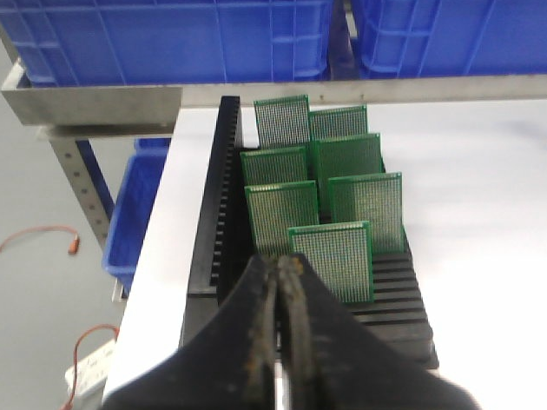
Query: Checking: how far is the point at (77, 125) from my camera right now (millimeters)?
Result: The point at (77, 125) sits about 650 millimeters away.
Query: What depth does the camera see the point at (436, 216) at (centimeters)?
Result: 45.4 centimeters from the camera.
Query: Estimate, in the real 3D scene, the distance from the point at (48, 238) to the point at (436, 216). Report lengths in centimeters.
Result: Straight line: 133.3 centimeters.
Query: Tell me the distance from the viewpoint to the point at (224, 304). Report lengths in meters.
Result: Somewhere near 0.095 meters.
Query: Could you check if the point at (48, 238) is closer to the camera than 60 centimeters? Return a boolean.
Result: False
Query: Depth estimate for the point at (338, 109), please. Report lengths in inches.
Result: It's 16.7 inches away.
